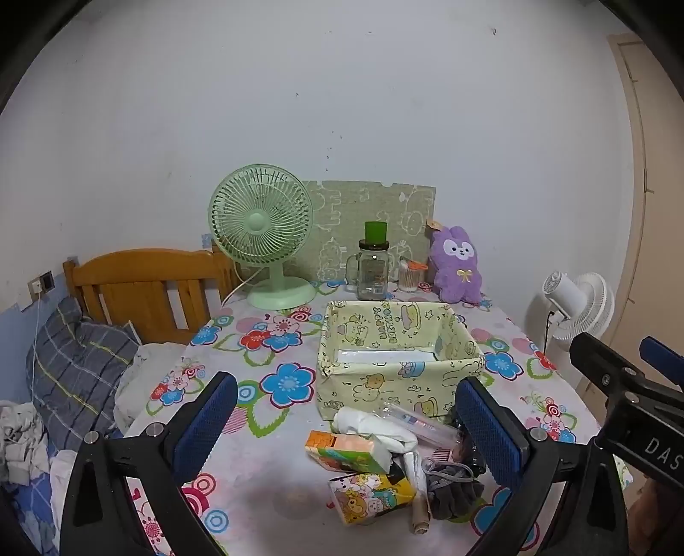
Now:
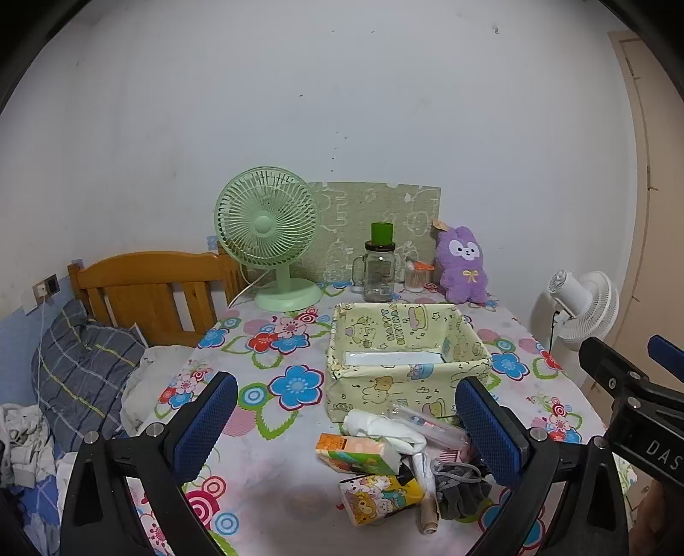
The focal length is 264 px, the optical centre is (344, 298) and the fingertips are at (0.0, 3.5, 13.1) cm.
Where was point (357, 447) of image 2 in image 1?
[347, 444]
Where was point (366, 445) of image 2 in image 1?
[355, 442]
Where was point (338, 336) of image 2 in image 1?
[329, 334]
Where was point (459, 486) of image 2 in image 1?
[451, 485]
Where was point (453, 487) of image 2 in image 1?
[445, 487]
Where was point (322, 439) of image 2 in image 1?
[312, 436]
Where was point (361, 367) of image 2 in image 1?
[352, 364]
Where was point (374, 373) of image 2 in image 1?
[364, 371]
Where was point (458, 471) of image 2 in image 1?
[450, 471]
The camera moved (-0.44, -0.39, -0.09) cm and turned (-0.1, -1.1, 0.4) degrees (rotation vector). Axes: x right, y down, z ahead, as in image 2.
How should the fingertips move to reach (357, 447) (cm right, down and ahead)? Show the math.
Match in image 1: (347, 444)
Lens distortion: too large to triangulate
Depth ≈ 21.2 cm
Right of the camera ≈ 1.1 cm
Down from the camera ≈ 13.4 cm
Offset = (right, down, depth) - fingertips = (1.1, 13.4, 21.2) - (0.0, 3.5, 13.1) = (1.1, 9.9, 8.1) cm
Would closing now pinch that exact spot? no
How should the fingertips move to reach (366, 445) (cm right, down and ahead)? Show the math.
Match in image 1: (355, 442)
Lens distortion: too large to triangulate
Depth ≈ 21.1 cm
Right of the camera ≈ 1.9 cm
Down from the camera ≈ 13.1 cm
Offset = (right, down, depth) - fingertips = (1.9, 13.1, 21.1) - (0.0, 3.5, 13.1) = (1.9, 9.6, 8.0) cm
Would closing now pinch that exact spot? no
